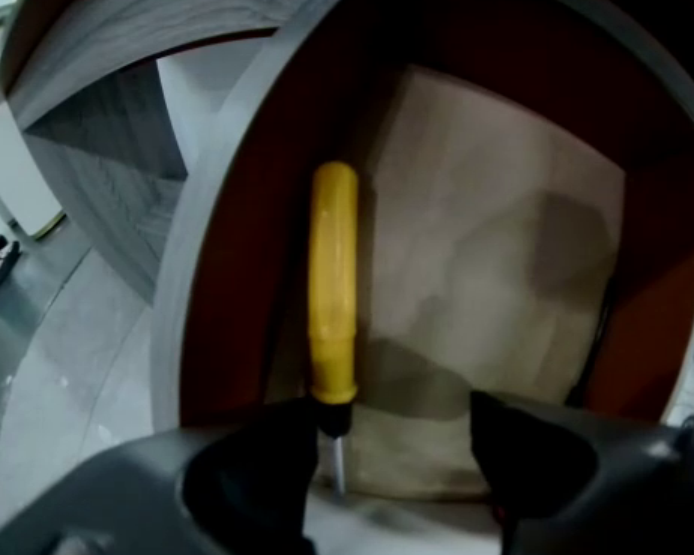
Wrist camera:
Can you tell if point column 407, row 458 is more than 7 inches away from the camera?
no
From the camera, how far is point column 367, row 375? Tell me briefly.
The camera is 4.2 inches from point column 367, row 375.
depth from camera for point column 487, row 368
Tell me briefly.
I'd say 3.8 inches.
